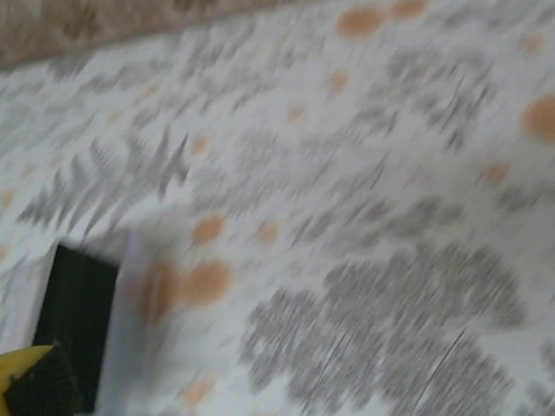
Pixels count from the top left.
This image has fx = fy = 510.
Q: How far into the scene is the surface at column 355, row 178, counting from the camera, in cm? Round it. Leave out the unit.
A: 33
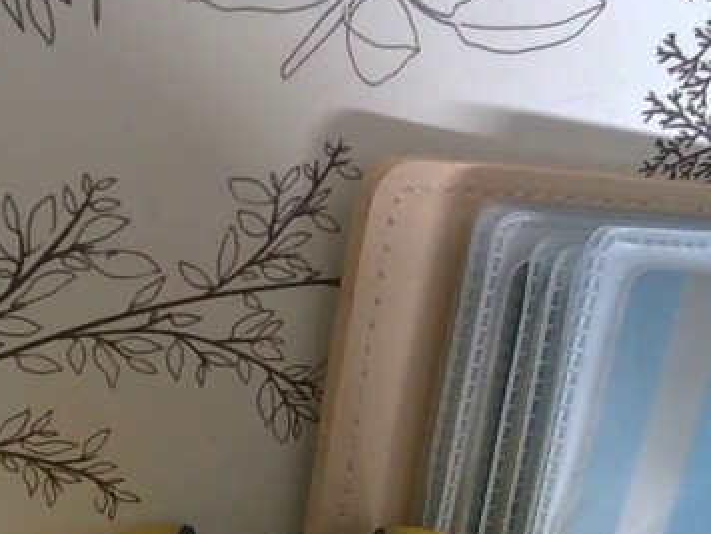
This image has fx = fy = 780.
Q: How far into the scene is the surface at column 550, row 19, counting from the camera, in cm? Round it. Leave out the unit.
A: 9
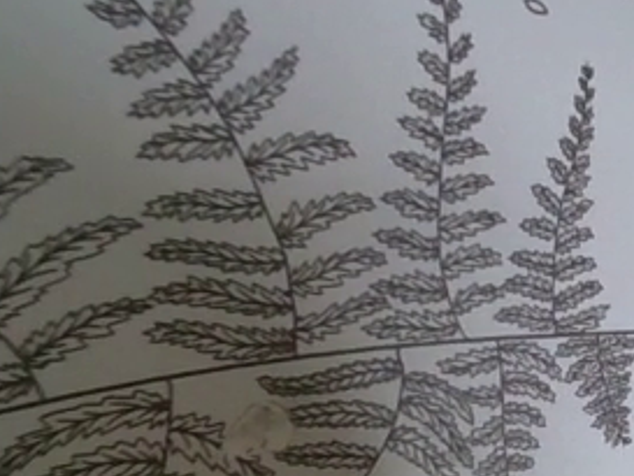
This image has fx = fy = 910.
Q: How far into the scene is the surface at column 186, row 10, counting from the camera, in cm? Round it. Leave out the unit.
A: 9
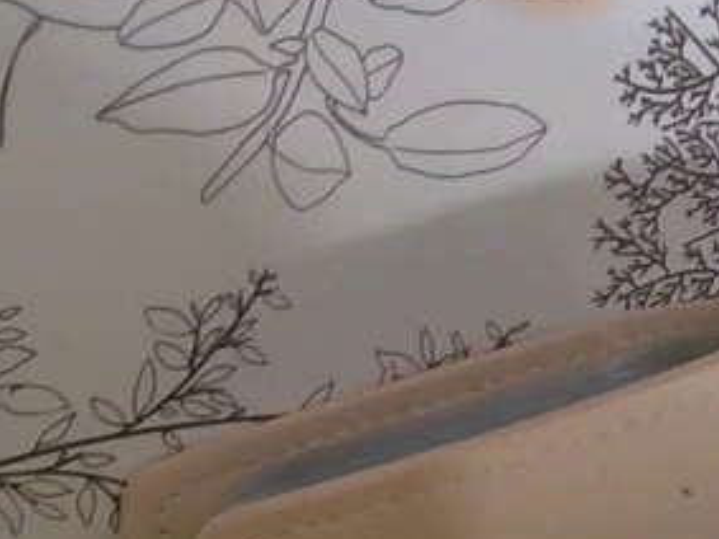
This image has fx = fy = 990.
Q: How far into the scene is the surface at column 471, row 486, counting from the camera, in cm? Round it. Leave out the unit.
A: 9
